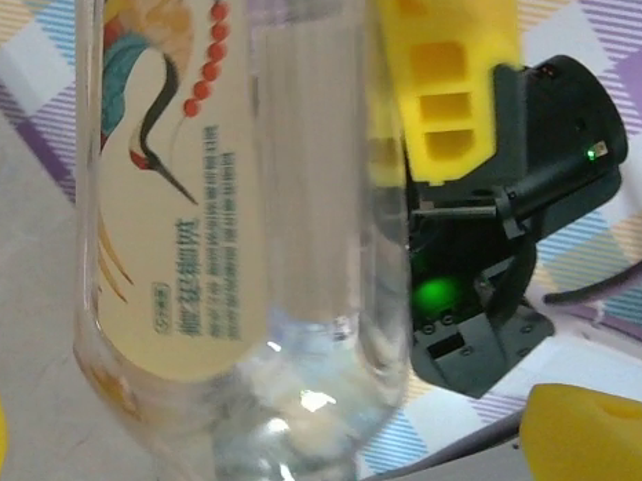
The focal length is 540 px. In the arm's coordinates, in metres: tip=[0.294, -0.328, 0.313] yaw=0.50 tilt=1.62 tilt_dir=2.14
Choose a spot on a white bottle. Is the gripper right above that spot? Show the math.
White bottle: at (243, 319)
Where the gripper would land: (262, 414)
Error right in the image ≈ -0.019 m
Error up in the image ≈ -0.003 m
Image right, in the arm's axes = (cos(yaw), sin(yaw)) = (cos(0.50), sin(0.50)) = (0.878, 0.479)
Image up, in the arm's axes = (-sin(yaw), cos(yaw)) = (-0.479, 0.878)
Move = error right · image right + error up · image up = -0.019 · (0.878, 0.479) + (-0.003) · (-0.479, 0.878) = (-0.015, -0.012) m
Target = tip + move = (0.294, -0.328) + (-0.015, -0.012) = (0.279, -0.340) m
Distance to move = √((-0.015)² + (-0.012)²) = 0.019 m
Lined up (within 0.02 m)? 0.019 < 0.02, so yes
